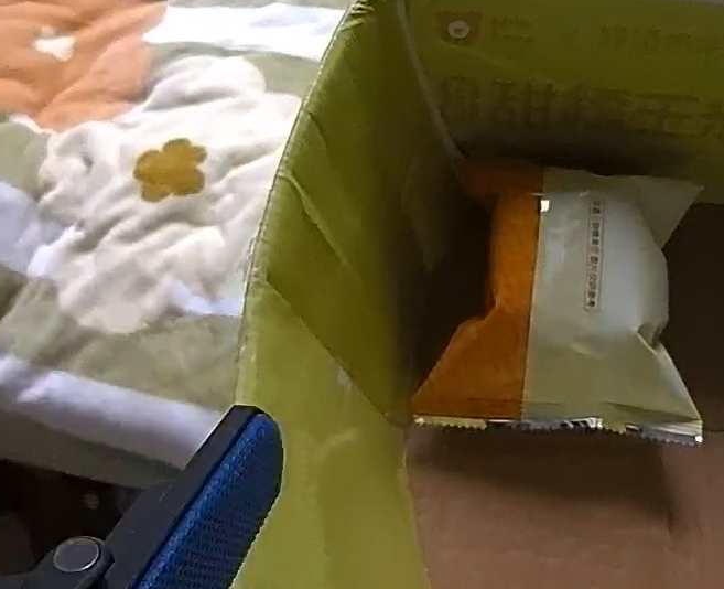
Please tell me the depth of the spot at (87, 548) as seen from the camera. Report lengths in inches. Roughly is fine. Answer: Approximately 3 inches
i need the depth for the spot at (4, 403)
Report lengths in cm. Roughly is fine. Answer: Approximately 55 centimetres
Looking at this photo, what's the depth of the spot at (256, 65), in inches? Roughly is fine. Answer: Approximately 25 inches
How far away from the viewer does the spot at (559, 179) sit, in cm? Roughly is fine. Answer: Approximately 25 centimetres
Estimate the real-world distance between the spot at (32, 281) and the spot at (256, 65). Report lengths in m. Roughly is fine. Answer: Approximately 0.30 metres
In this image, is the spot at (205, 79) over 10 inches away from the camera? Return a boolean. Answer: True
